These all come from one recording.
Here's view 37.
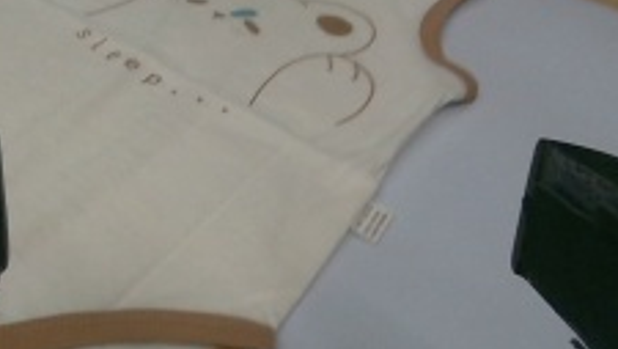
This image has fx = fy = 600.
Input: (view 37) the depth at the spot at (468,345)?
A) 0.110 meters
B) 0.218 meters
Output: B
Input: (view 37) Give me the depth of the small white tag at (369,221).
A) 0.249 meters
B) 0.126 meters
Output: A
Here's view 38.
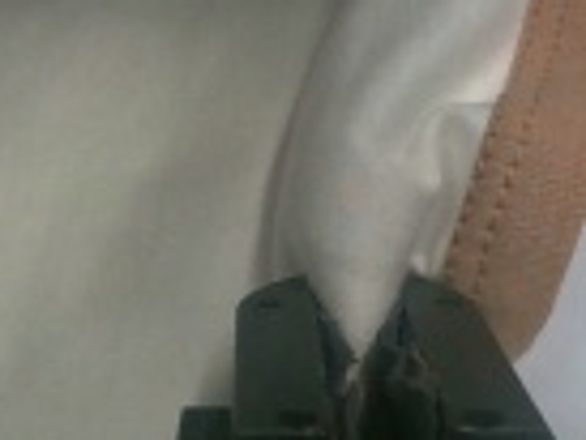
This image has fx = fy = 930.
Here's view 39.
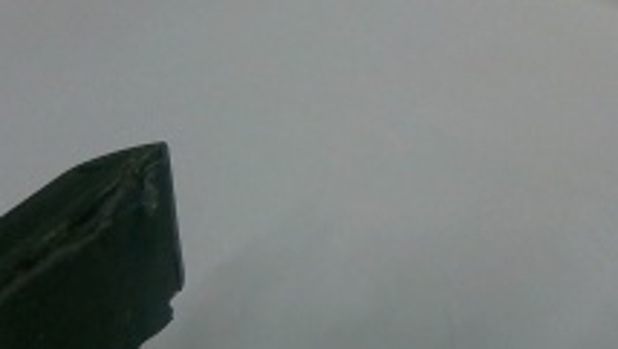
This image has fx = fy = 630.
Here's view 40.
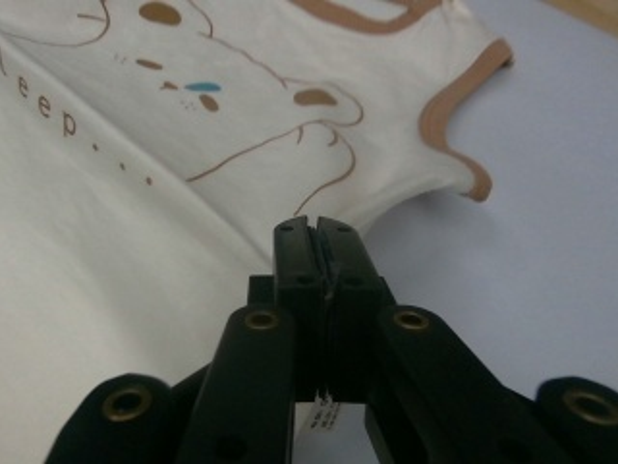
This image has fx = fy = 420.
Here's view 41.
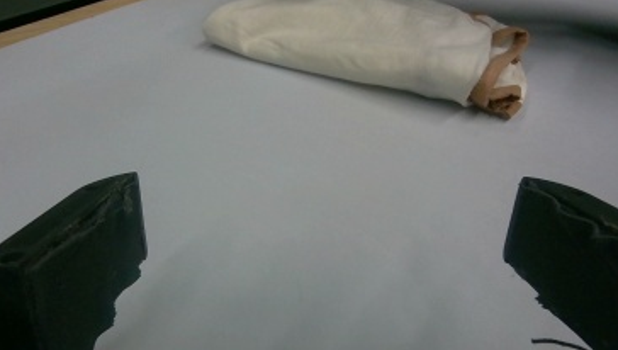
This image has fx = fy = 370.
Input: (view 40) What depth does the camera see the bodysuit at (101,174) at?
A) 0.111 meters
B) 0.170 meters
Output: B
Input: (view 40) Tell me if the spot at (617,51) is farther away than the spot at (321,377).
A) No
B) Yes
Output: B
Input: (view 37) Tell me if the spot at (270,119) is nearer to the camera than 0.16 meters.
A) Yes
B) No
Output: B
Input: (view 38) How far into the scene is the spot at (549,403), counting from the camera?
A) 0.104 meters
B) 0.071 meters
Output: A
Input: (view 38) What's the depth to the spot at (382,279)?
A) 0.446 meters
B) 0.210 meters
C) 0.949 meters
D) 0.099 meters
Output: D
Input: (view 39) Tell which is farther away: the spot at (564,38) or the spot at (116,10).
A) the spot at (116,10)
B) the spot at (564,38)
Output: A
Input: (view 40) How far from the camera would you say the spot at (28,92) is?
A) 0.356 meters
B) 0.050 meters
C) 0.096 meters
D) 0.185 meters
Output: D
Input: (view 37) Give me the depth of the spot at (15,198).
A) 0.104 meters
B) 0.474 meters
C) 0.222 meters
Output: C
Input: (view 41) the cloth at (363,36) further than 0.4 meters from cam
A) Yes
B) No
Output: B
